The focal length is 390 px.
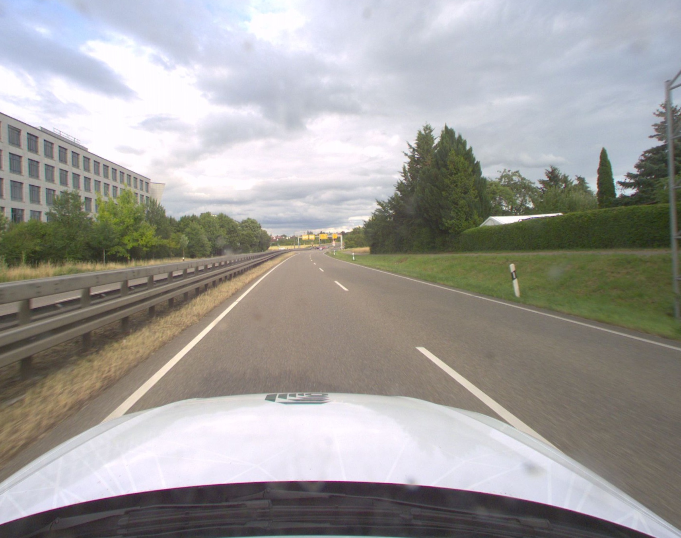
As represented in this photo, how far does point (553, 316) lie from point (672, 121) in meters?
4.41

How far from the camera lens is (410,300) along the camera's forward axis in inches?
450

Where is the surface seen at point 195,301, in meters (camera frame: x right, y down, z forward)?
(-3.97, 0.87, 10.06)

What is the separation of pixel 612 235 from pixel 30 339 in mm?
24373

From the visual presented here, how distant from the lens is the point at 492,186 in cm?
4344

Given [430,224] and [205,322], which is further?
[430,224]

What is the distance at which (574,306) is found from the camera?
391 inches

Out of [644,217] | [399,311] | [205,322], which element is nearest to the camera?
[205,322]

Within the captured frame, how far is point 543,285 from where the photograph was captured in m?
15.1

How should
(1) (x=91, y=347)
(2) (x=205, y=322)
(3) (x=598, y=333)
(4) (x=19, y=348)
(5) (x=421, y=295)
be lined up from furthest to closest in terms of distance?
(5) (x=421, y=295), (2) (x=205, y=322), (3) (x=598, y=333), (1) (x=91, y=347), (4) (x=19, y=348)

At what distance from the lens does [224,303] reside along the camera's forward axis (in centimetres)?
1049

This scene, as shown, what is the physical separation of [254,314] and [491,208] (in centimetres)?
3524

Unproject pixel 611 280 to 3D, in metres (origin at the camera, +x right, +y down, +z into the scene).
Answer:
(8.54, 0.33, 13.66)

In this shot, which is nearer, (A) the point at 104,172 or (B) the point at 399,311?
(B) the point at 399,311

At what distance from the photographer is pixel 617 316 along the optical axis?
27.6ft

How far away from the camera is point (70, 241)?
117 feet

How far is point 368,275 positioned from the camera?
70.5 feet

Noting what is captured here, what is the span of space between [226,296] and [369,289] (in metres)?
5.20

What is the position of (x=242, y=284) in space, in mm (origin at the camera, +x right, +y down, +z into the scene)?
(-4043, 592, 15214)

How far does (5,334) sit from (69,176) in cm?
6594

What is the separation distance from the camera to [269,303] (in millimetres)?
10575

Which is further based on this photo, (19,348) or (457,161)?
(457,161)

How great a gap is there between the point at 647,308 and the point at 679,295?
0.66 meters
